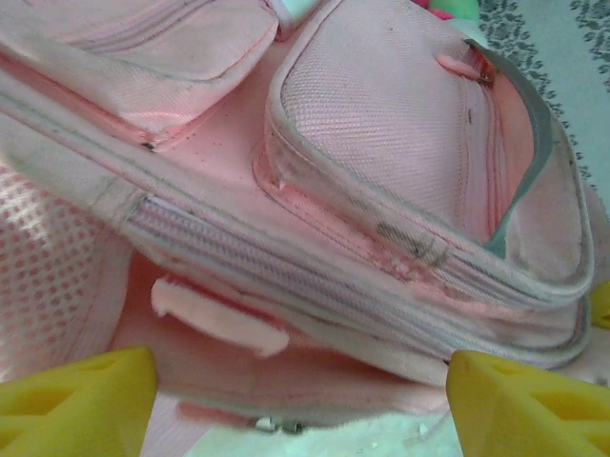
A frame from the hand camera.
Estimate the camera's range to pixel (370, 437). Answer: 26.6 cm
From pixel (562, 58), how far is pixel (346, 292)? Answer: 76.2 cm
How far does pixel (110, 396) lie from the point of view of this shot? Answer: 7.3 cm
distance from camera to pixel (346, 292)? Answer: 10.3 cm
Judging from the image, how far is pixel (73, 381) from pixel (110, 396)? Answer: 0.8 cm
